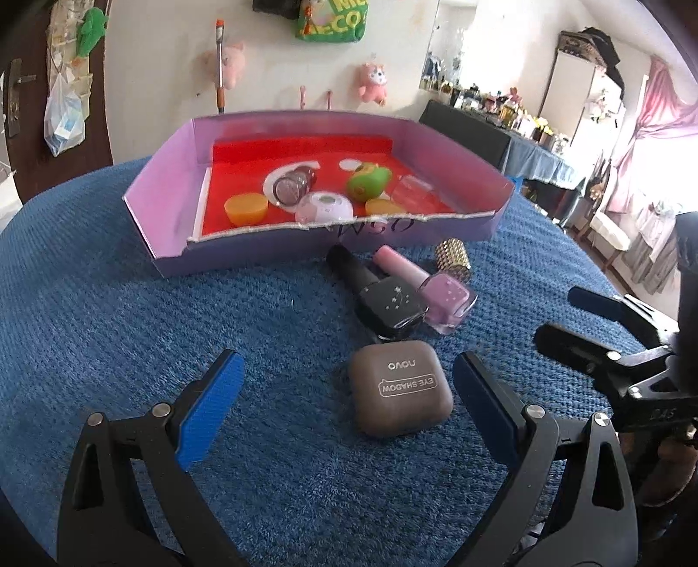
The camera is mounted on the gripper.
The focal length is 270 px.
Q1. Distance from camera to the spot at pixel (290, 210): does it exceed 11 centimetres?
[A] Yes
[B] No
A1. A

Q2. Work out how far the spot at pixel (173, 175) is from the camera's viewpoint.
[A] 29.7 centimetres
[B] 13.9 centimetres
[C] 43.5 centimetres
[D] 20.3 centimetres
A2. D

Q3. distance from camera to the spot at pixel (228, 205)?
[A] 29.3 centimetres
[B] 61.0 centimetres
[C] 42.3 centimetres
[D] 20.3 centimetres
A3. D

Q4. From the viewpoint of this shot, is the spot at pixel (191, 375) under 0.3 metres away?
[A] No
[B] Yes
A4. B

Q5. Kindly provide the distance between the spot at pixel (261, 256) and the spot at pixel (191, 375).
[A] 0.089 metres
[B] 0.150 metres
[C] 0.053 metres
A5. A

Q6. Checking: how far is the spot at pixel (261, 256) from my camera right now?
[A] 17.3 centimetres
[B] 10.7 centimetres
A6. A

